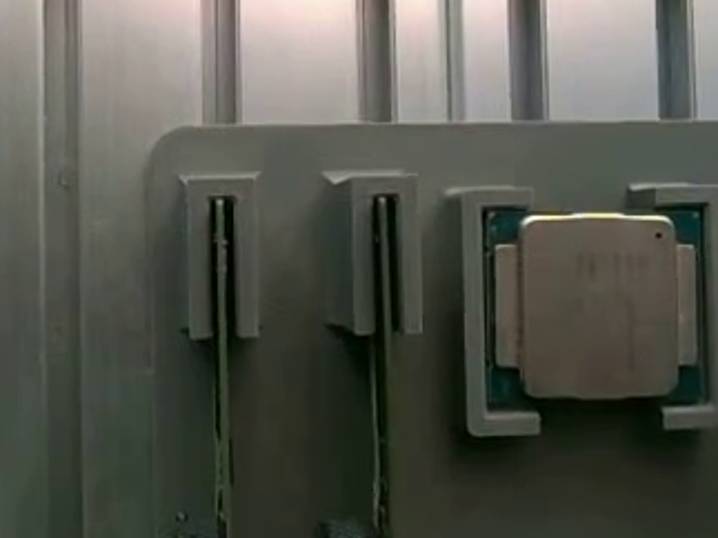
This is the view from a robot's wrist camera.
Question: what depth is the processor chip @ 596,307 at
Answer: 21.4 centimetres

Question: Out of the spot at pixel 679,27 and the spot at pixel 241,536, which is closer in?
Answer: the spot at pixel 241,536

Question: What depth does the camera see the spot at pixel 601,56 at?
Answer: 23.6 centimetres

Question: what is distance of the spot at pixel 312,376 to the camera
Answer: 21.6 centimetres

